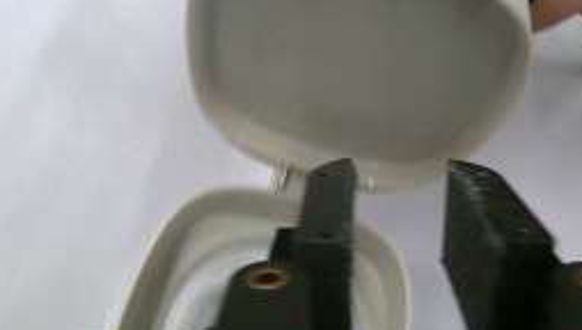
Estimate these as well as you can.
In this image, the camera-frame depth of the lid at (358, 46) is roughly 11 centimetres.
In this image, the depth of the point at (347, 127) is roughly 14 centimetres.
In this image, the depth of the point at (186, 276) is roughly 15 centimetres.
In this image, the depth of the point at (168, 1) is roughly 31 centimetres.
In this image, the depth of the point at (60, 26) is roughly 29 centimetres.
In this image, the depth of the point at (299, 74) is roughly 13 centimetres.
